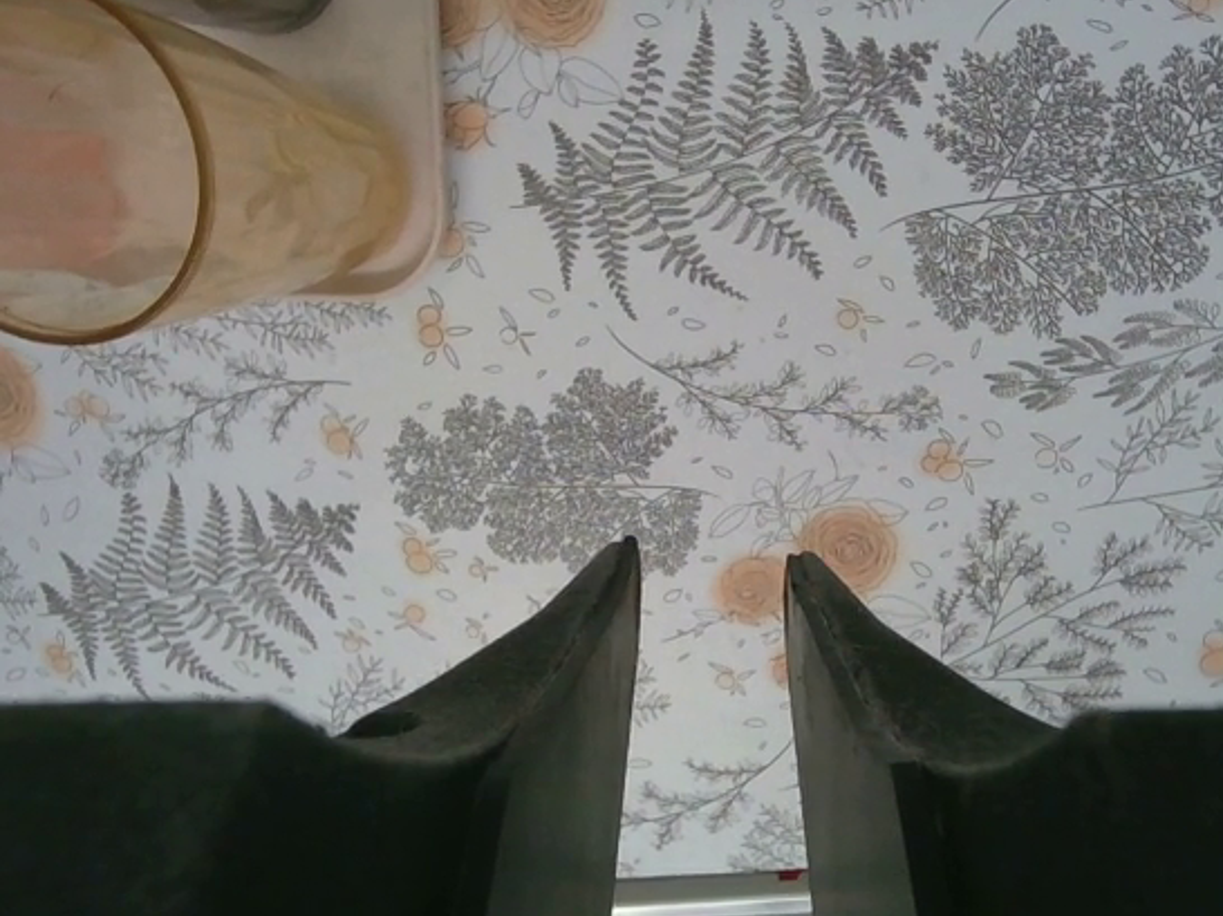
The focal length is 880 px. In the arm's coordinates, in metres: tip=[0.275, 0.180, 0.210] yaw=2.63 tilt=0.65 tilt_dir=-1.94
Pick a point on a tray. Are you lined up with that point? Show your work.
Tray: pixel (370, 50)
Where the gripper would land if lowered straight down: (774, 391)
Offset right in the image: about -0.148 m
Offset up in the image: about 0.125 m
Image right, in the arm's axes = (cos(yaw), sin(yaw)) = (cos(2.63), sin(2.63)) = (-0.872, 0.490)
Image up, in the arm's axes = (-sin(yaw), cos(yaw)) = (-0.490, -0.872)
Move = offset right * image right + offset up * image up = -0.148 * (-0.872, 0.490) + 0.125 * (-0.490, -0.872) = (0.068, -0.182) m
Target = tip + move = (0.275, 0.180) + (0.068, -0.182) = (0.343, -0.002) m
Length of the move = sqrt(0.068^2 + (-0.182)^2) = 0.194 m
Lined up (within 0.02 m)? 0.194 >= 0.02, so no
